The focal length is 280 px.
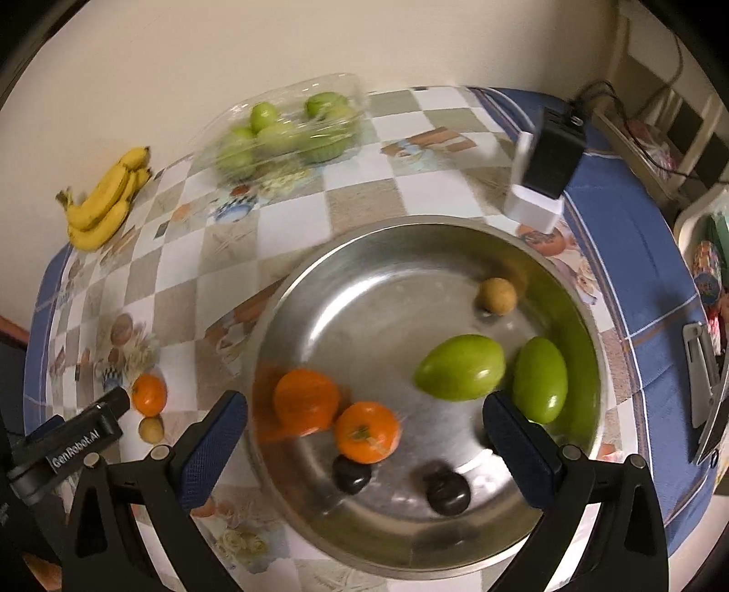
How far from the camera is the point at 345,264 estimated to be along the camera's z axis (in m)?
0.191

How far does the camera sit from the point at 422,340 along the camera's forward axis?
0.188 m

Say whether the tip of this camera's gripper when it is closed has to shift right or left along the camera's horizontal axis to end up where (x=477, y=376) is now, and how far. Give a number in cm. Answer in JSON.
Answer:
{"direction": "right", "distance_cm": 6.3}

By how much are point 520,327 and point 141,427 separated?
319 millimetres

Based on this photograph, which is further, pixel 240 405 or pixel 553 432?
pixel 553 432

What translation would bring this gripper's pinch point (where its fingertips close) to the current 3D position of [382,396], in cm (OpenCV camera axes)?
(1.1, 1.9, 5.0)

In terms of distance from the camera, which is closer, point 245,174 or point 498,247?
point 498,247

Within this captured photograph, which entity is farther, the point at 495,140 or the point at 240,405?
the point at 495,140

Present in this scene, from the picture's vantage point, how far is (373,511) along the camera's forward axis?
5.96 inches

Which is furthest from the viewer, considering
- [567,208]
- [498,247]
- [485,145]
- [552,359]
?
[485,145]

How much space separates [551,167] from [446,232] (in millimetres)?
103

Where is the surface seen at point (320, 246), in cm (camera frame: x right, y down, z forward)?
(-3.6, -5.5, 22.6)

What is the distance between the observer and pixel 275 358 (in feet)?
0.583

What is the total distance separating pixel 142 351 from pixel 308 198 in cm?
23.1

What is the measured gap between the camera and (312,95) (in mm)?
269

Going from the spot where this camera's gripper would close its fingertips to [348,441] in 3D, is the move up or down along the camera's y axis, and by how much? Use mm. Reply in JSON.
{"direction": "down", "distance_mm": 35}

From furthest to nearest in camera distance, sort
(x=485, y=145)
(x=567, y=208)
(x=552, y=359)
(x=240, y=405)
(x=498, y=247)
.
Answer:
(x=485, y=145) > (x=567, y=208) > (x=498, y=247) > (x=552, y=359) > (x=240, y=405)

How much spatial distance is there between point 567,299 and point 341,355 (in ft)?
0.533

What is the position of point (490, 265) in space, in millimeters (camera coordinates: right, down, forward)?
(92, -35, 186)

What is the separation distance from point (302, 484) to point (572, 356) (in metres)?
0.199

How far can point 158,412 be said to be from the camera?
0.185 m

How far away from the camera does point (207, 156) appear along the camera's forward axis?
23.3 cm

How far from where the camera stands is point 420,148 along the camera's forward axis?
9.95 inches

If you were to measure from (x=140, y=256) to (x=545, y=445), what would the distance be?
408 mm

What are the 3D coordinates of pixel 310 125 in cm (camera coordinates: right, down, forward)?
(-4.8, -17.0, 21.0)

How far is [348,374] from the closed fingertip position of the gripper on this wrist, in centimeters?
5.8

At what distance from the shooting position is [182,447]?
6.5 centimetres
